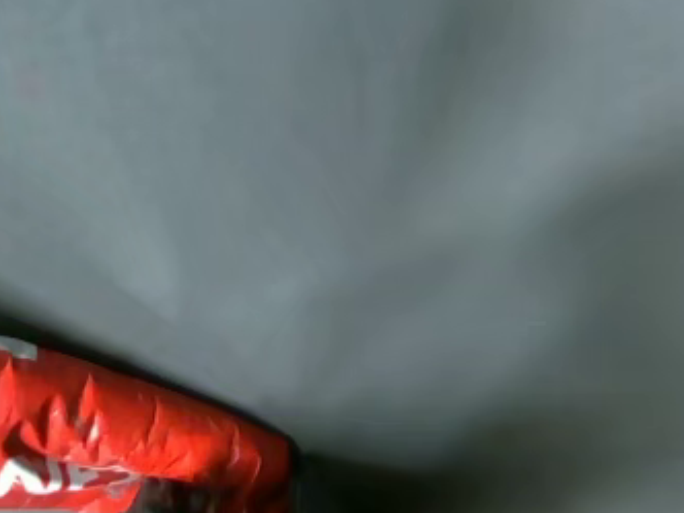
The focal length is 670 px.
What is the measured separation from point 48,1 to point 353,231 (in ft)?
0.125

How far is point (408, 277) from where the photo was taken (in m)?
0.075

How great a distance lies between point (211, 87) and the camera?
64 mm

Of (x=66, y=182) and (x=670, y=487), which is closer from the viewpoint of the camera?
(x=66, y=182)

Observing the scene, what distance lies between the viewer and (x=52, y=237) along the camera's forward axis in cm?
7.4

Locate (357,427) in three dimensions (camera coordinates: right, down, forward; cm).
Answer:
(0.2, 2.3, 9.2)

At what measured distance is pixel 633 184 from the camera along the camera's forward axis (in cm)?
6.9

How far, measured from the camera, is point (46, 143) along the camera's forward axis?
0.221ft

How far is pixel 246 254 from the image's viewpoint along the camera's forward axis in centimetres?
7.5

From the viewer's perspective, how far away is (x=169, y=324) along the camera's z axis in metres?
0.081

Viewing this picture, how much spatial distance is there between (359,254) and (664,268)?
3.2 cm

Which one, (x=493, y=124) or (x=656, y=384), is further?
(x=656, y=384)

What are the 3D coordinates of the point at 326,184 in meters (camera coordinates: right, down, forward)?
(-0.002, -0.007, 0.069)

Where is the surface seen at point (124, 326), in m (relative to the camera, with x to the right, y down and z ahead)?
(-0.028, 0.009, 0.082)

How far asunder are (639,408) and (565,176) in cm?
3.7

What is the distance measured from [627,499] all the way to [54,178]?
0.088 metres

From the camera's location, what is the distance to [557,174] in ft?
0.223

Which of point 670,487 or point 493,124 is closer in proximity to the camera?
point 493,124

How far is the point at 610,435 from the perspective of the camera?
3.61 inches

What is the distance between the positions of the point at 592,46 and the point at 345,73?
0.021 m

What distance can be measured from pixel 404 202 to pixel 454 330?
2.0 centimetres
